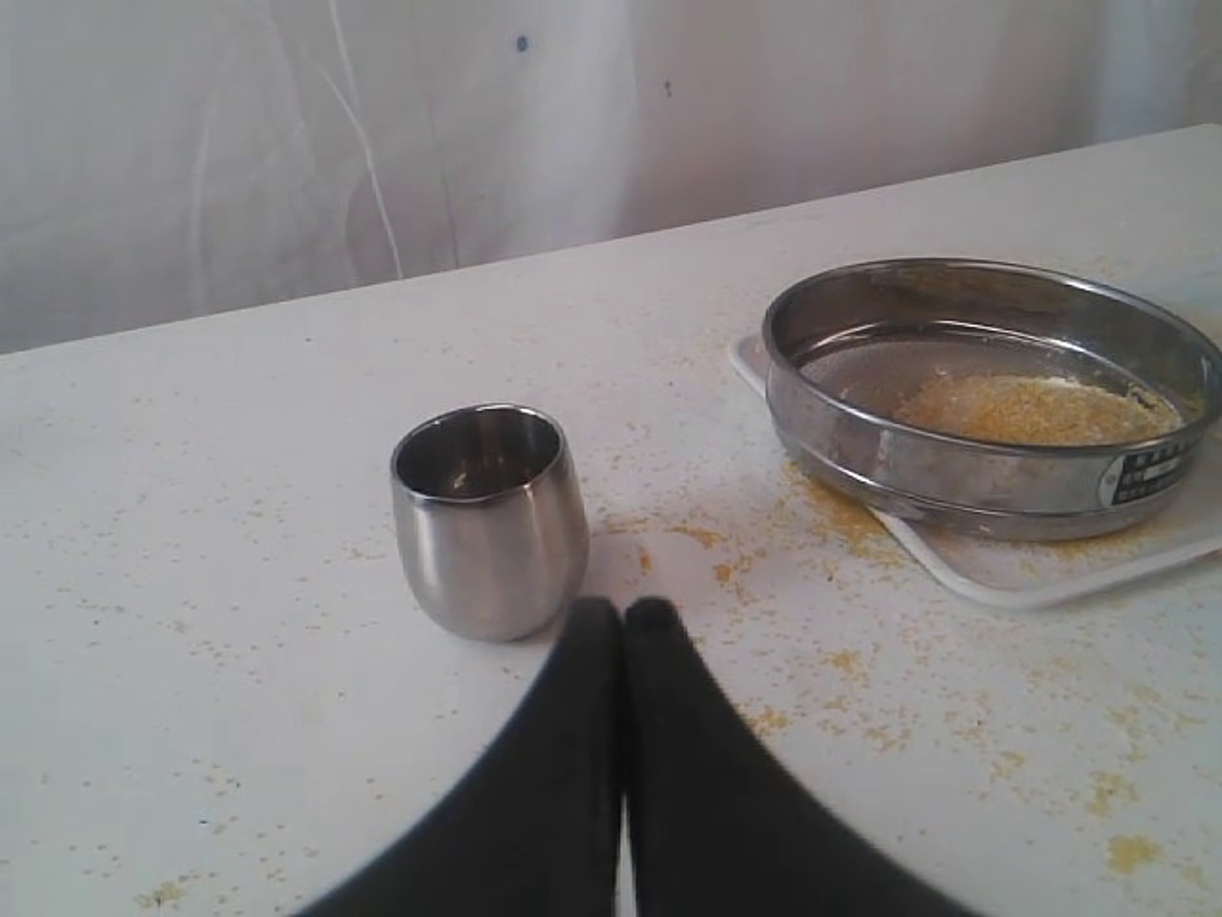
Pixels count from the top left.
Operator: Is it true that the sieve is anywhere but the right half of the image?
Robot: No
Operator: Would shoving the sieve leftward bring it closer to the middle of the picture?
Robot: Yes
